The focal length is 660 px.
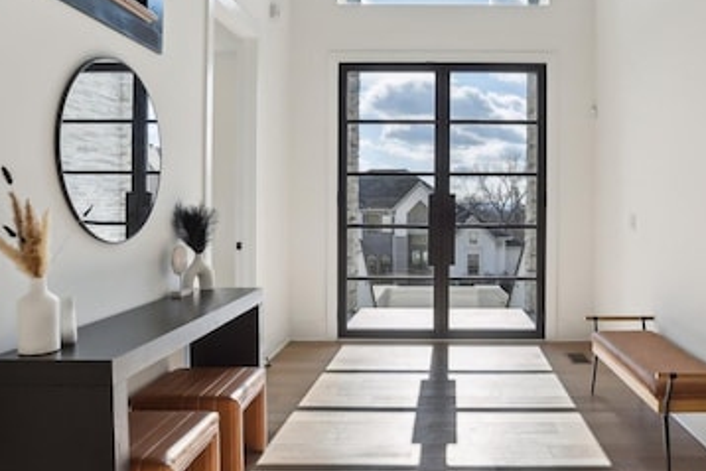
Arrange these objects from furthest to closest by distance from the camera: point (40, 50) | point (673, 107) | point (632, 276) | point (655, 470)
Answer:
1. point (632, 276)
2. point (673, 107)
3. point (655, 470)
4. point (40, 50)

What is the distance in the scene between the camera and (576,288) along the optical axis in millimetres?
5756

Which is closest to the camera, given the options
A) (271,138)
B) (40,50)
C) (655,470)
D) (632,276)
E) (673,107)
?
(40,50)

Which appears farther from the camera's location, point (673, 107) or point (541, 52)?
point (541, 52)

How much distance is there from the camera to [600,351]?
3746 mm

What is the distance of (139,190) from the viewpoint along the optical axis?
3.06 metres

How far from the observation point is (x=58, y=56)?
2.48 metres

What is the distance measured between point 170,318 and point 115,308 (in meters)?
0.28

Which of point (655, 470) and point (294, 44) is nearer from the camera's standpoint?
point (655, 470)

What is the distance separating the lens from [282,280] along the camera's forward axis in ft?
19.0

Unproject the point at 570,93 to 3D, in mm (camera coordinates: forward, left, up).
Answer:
(5663, -1941, 1264)

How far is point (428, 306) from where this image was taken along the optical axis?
238 inches

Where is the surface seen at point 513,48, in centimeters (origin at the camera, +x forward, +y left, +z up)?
(572, -143, 167)

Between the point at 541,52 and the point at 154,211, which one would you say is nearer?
the point at 154,211

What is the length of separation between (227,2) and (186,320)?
229cm

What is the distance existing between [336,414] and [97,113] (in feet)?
6.91

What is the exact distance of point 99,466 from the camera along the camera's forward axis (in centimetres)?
205

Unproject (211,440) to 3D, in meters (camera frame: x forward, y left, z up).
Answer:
(2.62, 0.52, -0.77)

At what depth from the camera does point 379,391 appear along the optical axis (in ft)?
14.2

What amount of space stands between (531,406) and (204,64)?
2.76m

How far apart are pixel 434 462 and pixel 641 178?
2412 millimetres

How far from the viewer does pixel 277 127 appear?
5521 mm

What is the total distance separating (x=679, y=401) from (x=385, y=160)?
3.69 meters
